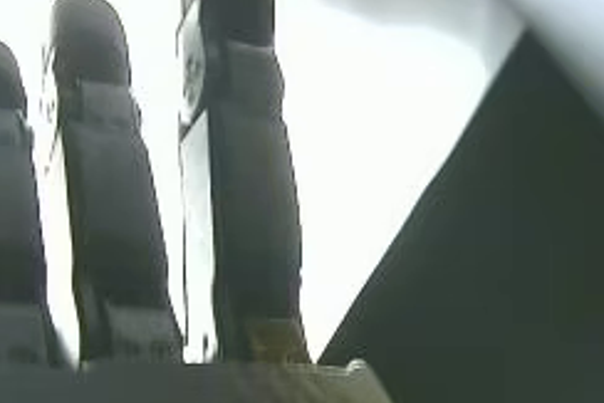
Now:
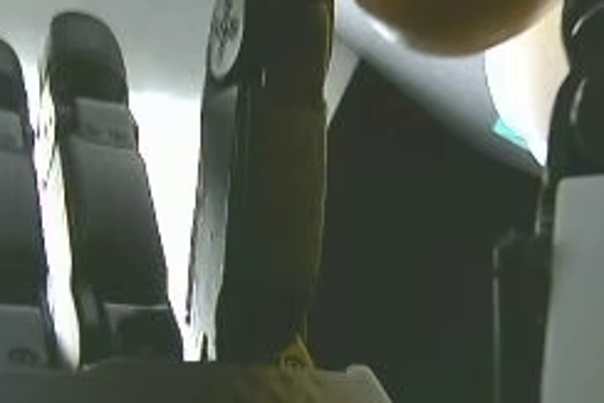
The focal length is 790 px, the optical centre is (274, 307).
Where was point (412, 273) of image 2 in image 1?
[551, 243]
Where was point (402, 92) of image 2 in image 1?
[554, 72]
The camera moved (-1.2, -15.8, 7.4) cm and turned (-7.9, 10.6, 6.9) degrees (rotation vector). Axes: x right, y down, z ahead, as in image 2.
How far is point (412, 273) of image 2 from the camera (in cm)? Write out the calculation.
In image 1: (551, 243)
Lens distortion: small
Corrected for the turn = (551, 243) rotated by (7.9, -10.6, -6.9) degrees = (384, 113)
Parallax in y = 113 - 273 = -160 px
Pixels from centre = 113 - 307 = -194 px
Depth = (focal length * move down - pixels from centre * move ahead) / parallax = (790 * (-15.8) - (-194) * 7.4) / (-160) = (-12482 - (-1435.6)) / (-160) = -11046.4 / (-160) = 69.0 cm
